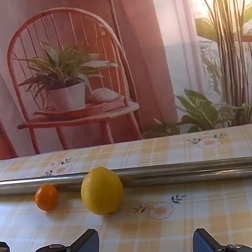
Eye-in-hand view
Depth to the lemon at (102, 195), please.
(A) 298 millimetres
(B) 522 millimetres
(A) 298 millimetres

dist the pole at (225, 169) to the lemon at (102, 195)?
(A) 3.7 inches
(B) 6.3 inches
(B) 6.3 inches

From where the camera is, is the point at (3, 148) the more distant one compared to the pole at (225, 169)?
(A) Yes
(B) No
(A) Yes

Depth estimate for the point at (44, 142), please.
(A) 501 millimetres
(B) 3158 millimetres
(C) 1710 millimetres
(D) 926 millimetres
(D) 926 millimetres

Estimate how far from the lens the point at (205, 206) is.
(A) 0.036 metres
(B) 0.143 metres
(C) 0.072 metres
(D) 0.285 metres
(D) 0.285 metres

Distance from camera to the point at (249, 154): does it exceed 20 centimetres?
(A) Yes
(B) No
(A) Yes

